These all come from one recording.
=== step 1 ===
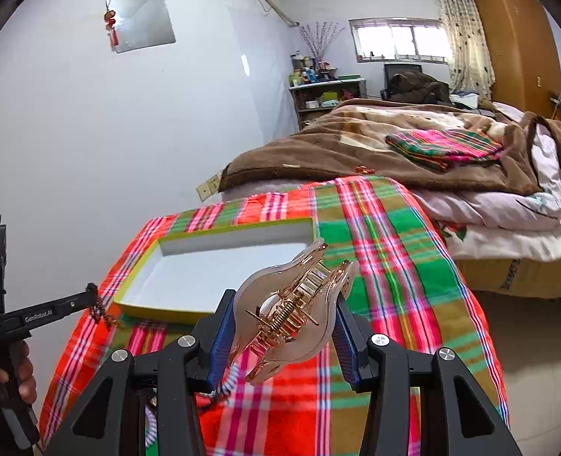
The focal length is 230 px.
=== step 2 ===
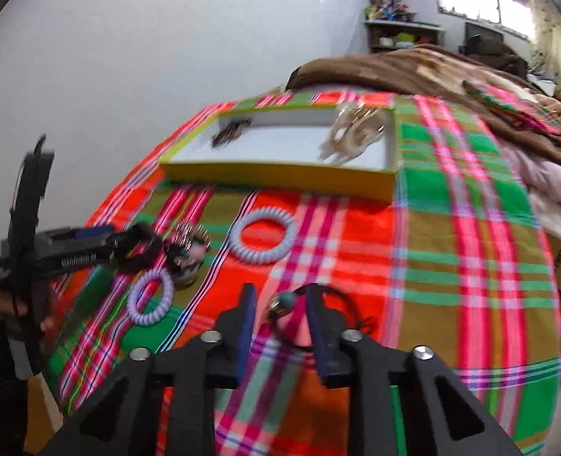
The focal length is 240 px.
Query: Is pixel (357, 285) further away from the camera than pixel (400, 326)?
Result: yes
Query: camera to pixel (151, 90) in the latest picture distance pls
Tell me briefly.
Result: Somewhere near 72.8 centimeters.
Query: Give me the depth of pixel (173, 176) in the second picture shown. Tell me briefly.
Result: 27.7 centimeters.
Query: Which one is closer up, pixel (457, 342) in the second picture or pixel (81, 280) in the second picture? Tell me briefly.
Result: Pixel (457, 342) in the second picture is in front.
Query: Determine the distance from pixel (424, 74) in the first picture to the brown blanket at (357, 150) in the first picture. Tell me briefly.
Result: roughly 203.3 centimeters
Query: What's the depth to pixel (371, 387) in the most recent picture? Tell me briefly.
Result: Approximately 5.3 centimeters.
